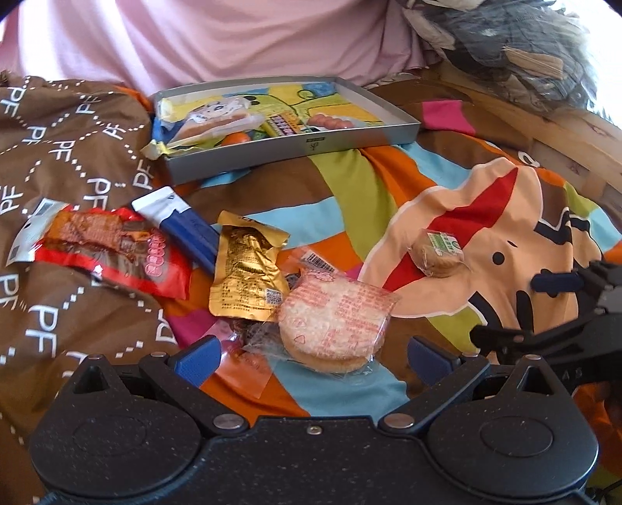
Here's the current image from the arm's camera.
Report the point-to-point distance between the red packet seen at (113, 248) and the gold packet seen at (244, 267). No need to be exact. Answer: roughly 11 centimetres
Who's closer to the camera, the blue-and-white packet seen at (179, 221) or the pink sheet seen at (233, 35)? Answer: the blue-and-white packet
What distance is the gold packet seen at (244, 267) from the camera at? No need to be exact. Answer: roughly 21 centimetres
Please tell me the depth of the point at (148, 67) as seen from the camera. No need to be exact. Answer: roughly 34 centimetres
Identify the one closer to the camera: the point at (358, 309) or the point at (481, 297). Answer: the point at (358, 309)
The red packet seen at (113, 248): more than 34 centimetres from the lens or not? Answer: no
